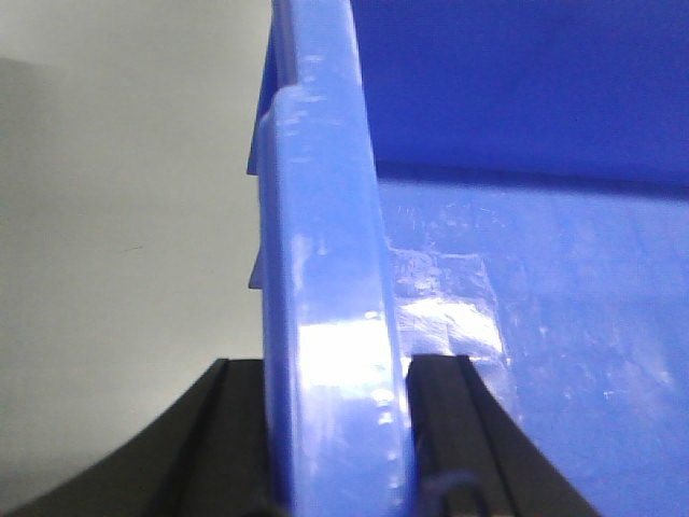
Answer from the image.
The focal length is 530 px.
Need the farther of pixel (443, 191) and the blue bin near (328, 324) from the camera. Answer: Pixel (443, 191).
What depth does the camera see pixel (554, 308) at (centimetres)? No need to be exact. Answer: ~31 centimetres.
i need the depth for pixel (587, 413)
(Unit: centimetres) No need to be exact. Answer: ~29 centimetres.
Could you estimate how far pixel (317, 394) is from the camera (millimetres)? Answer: ~77 millimetres.
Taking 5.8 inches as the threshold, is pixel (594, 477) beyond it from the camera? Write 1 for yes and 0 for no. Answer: 1
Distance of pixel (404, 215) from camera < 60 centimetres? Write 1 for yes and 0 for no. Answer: 1
